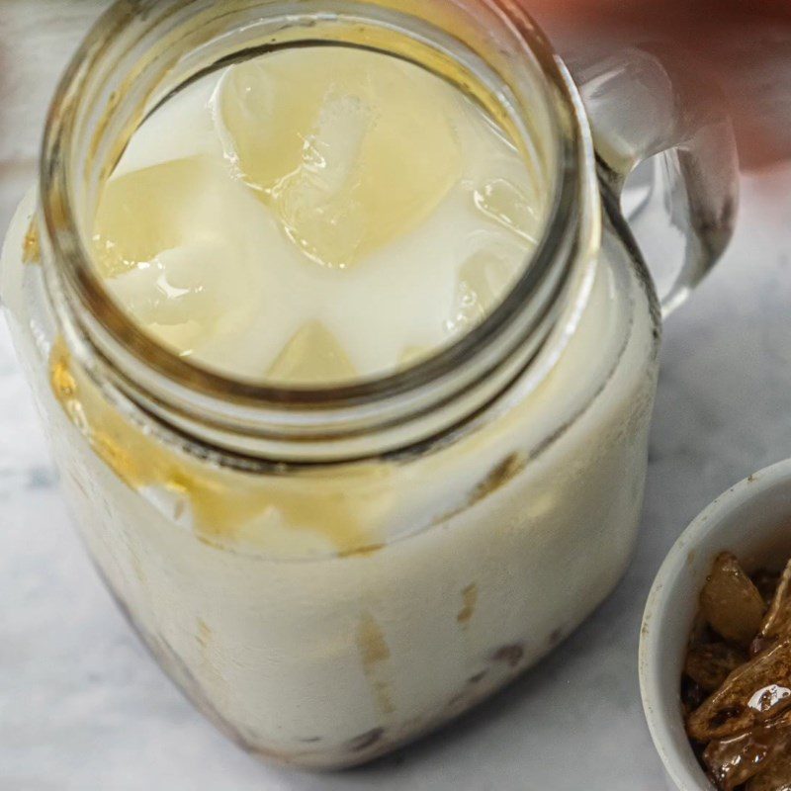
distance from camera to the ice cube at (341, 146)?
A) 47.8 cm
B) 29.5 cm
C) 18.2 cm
B) 29.5 cm

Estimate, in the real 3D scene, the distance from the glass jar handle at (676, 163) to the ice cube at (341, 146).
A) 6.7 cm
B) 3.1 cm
A) 6.7 cm

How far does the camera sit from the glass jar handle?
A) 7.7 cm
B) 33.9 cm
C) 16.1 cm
B) 33.9 cm

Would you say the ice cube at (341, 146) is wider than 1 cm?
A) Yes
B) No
A) Yes

